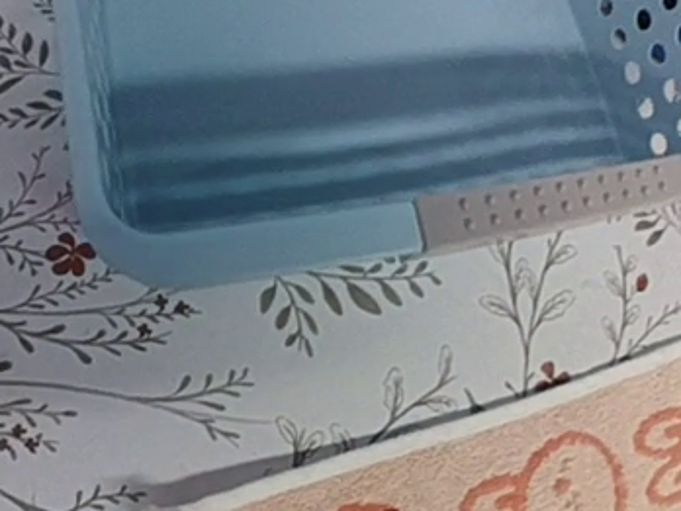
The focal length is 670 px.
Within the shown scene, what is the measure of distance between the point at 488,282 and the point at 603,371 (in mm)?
57

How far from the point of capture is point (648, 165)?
15.2 centimetres

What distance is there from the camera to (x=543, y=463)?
0.715 ft

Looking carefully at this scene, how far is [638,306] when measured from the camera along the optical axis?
24.2cm

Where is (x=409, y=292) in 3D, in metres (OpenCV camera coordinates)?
(0.023, 0.012, 0.219)

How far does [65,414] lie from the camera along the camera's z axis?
0.18 meters

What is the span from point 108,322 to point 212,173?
57 millimetres

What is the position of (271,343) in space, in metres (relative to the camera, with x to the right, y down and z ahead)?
(-0.021, 0.027, 0.204)

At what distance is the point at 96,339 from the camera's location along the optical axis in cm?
19.0

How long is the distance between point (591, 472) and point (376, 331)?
0.317 ft

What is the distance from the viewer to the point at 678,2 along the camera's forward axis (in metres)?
0.21

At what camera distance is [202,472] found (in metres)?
0.19

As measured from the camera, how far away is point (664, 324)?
0.799 ft

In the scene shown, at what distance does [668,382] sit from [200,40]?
0.22 m

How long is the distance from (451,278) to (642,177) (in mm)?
86

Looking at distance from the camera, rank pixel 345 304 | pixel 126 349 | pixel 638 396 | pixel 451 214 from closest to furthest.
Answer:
1. pixel 451 214
2. pixel 126 349
3. pixel 345 304
4. pixel 638 396

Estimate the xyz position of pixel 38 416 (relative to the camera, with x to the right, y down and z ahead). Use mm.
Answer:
(-89, 49, 181)

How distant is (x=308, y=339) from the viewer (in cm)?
20.7

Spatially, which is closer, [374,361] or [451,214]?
[451,214]

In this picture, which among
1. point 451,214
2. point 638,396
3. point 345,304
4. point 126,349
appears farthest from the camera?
point 638,396

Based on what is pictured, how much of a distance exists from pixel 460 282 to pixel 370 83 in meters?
0.08

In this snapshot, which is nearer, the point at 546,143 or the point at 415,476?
the point at 415,476
